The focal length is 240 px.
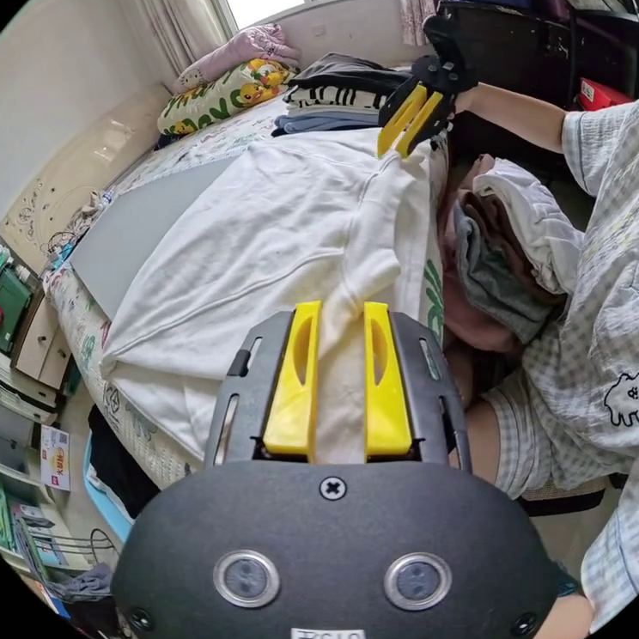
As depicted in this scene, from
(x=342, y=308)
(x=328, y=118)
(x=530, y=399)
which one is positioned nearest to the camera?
(x=342, y=308)

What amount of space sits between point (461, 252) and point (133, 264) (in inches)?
37.26

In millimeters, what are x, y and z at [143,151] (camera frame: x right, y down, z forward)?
(-2529, -2243, 2329)

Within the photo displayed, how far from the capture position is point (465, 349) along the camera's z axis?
774 millimetres

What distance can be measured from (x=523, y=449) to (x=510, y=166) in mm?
913

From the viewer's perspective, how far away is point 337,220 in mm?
354

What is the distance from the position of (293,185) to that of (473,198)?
1.597 feet

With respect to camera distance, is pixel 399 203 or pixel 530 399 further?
pixel 530 399

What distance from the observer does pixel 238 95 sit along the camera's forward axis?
1.461 metres

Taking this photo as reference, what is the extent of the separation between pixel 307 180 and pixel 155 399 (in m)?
0.486

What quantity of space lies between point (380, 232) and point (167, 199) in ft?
2.974

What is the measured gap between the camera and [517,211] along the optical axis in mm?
441

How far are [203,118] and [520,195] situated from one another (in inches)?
105.15

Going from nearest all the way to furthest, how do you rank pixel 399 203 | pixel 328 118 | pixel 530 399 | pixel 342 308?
pixel 342 308 → pixel 399 203 → pixel 530 399 → pixel 328 118

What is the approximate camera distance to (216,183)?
1.841ft

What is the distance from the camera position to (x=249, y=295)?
33.6cm

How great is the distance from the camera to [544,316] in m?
0.519

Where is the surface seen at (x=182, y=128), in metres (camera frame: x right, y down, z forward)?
(-1.530, -1.985, 1.836)

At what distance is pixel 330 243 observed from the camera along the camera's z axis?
332 millimetres

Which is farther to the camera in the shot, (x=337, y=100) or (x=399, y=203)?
(x=337, y=100)

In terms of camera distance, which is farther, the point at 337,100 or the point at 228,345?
the point at 337,100

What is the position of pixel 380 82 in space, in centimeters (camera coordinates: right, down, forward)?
(19.0, -79.9, 55.1)

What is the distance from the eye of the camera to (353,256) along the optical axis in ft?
1.038
